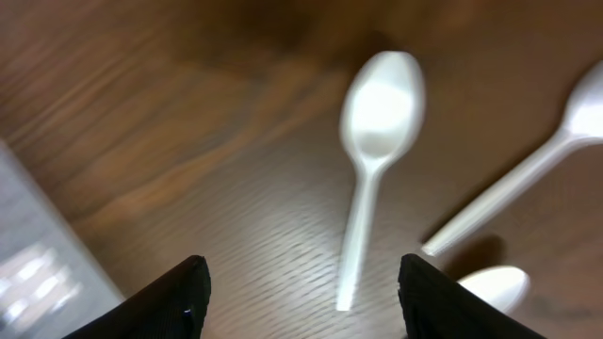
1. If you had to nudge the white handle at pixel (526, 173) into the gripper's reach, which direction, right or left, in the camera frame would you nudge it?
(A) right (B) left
(B)
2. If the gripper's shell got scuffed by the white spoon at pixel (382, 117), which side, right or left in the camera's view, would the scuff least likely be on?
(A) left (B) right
(A)
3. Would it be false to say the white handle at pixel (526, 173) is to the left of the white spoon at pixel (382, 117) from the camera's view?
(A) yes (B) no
(A)
